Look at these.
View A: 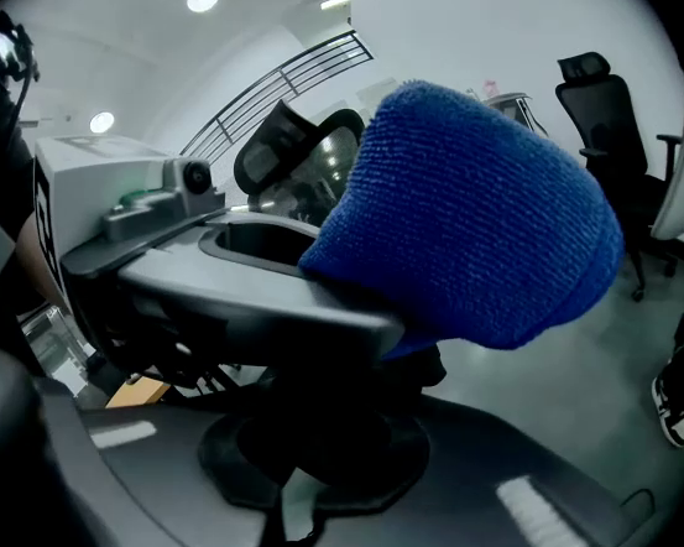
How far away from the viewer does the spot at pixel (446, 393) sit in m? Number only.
0.65

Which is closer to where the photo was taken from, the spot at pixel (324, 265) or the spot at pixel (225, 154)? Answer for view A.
spot at pixel (324, 265)

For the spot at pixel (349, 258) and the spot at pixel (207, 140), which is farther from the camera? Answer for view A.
spot at pixel (207, 140)

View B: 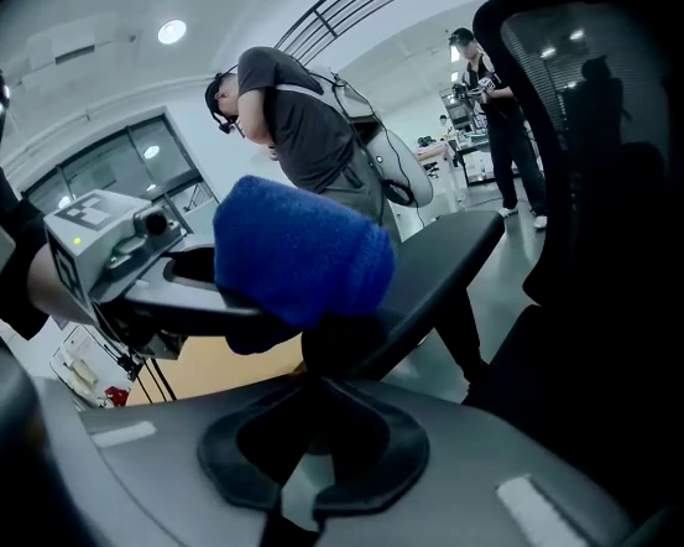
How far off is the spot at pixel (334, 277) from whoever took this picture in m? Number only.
0.07

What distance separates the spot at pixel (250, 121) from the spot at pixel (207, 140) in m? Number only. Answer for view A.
0.99

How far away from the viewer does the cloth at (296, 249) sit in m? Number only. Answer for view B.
0.07

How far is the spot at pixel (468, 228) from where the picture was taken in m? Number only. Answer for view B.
0.17

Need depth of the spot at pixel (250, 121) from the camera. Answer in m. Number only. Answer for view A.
2.70

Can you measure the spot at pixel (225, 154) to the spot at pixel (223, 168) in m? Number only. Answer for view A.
0.27

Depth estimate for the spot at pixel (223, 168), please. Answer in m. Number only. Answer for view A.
2.96

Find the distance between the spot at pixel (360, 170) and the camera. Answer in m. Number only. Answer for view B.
0.65

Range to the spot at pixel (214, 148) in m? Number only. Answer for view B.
3.03

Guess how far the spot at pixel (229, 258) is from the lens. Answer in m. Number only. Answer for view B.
0.08

